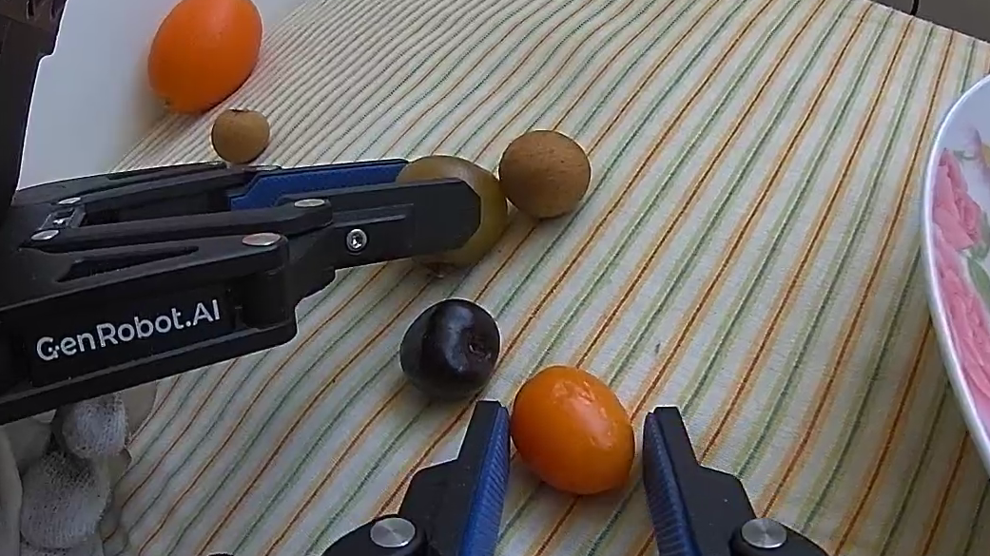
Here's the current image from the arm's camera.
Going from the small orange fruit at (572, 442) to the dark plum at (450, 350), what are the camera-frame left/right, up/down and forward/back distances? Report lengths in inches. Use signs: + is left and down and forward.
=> 1.1, -0.6, 0.7
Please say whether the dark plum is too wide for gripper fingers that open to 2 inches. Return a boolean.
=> false
